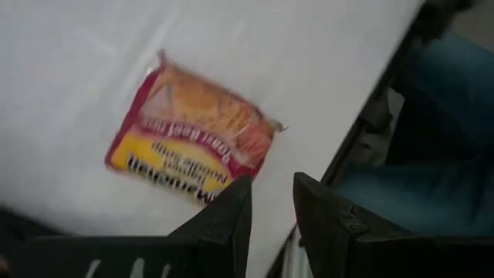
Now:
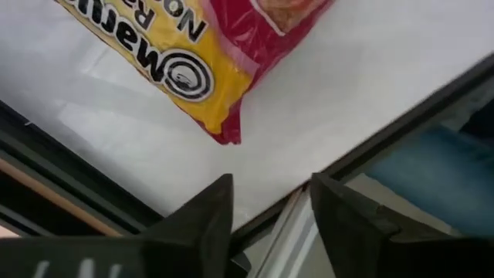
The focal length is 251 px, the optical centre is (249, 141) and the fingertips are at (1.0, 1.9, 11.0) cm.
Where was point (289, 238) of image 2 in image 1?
[292, 272]
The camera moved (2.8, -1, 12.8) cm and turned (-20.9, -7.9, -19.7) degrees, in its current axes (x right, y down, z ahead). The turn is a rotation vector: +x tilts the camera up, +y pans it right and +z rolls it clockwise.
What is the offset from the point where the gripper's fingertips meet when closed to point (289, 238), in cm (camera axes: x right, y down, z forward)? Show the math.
In image 1: (292, 272)
Lens distortion: small
Without the rotation = (292, 272) rotated by (20.9, 7.9, 19.7) degrees = (293, 185)
Shift in y = 185 − 238 = -53 px
Pixels from centre = 185 − 141 = 44 px
Depth = (focal length × move down − pixels from centre × move ahead) / shift = (251 × (-1) − 44 × 12.8) / (-53) = (-251 − 563.2) / (-53) = -814.2 / (-53) = 15.4 cm
Right of the camera = (x − centre x) × depth / focal length = (289 − 249) × 15.4 / 251 = 2.5 cm
Down from the camera = (y − centre y) × depth / focal length = (238 − 141) × 15.4 / 251 = 6.0 cm
Offset = (right, down, depth) − fingertips = (2.5, 6.0, 15.4) − (1.0, 1.9, 11.0) = (1.5, 4.1, 4.4) cm
Would closing now pinch that exact spot? no
